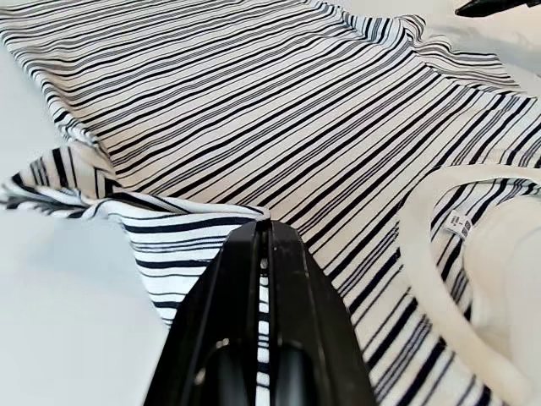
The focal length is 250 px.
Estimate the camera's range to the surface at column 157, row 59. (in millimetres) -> 254 mm
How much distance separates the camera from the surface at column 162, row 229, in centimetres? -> 11.9 cm
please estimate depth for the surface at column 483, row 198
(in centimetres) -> 18.2 cm
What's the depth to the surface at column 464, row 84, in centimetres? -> 28.4 cm
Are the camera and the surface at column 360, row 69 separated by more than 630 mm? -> no
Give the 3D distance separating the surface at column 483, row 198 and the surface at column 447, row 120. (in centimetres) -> 10.5 cm
